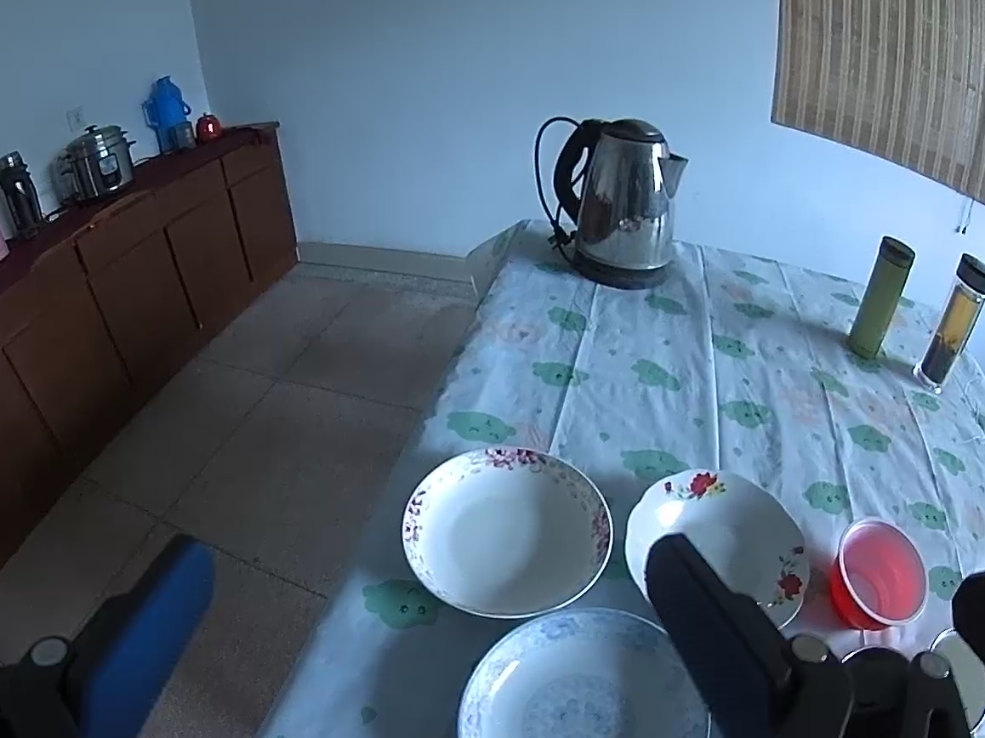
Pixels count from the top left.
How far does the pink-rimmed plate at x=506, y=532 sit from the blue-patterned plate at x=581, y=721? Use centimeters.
approximately 18.0 centimeters

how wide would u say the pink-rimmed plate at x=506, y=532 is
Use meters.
approximately 0.174 meters

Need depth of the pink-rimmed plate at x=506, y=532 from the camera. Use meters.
approximately 0.440 meters

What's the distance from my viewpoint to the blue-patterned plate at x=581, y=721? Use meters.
approximately 0.303 meters

